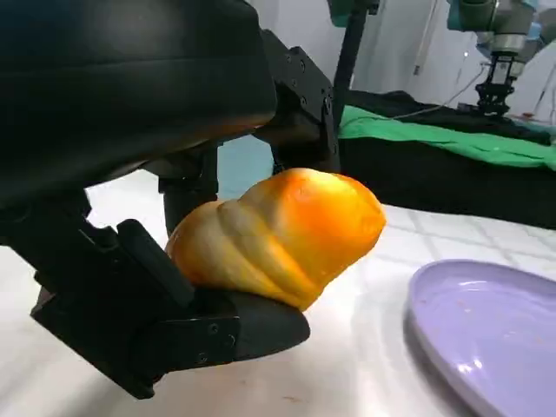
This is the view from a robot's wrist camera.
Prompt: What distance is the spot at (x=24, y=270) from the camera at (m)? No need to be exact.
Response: 0.24 m.

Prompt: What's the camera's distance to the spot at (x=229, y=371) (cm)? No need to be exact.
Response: 19 cm.

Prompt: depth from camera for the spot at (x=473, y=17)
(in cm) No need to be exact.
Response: 82 cm.

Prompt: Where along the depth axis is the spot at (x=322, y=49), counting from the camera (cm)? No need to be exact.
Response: 157 cm.

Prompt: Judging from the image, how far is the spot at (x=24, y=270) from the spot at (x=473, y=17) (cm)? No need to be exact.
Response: 101 cm.

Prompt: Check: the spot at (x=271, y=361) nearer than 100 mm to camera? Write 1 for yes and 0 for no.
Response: 0

